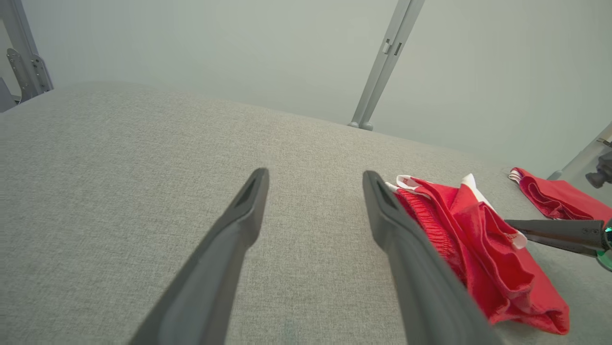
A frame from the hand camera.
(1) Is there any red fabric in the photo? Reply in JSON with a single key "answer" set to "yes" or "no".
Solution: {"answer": "yes"}
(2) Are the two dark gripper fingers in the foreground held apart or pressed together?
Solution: The two gripper fingers are held apart.
(3) Is the garment @ (478, 239) or is the spot at (424, 84) the farther one from the camera?
Solution: The spot at (424, 84)
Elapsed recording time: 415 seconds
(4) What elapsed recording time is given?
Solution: The elapsed recording time is 415 seconds.
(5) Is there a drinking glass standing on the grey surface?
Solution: No, there is no drinking glass on the grey surface.
